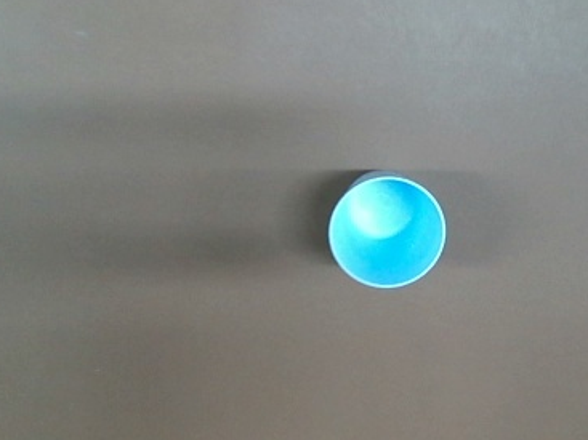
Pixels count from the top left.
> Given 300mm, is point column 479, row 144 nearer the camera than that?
no
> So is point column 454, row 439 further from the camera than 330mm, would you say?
yes
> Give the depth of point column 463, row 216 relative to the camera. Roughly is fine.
478mm
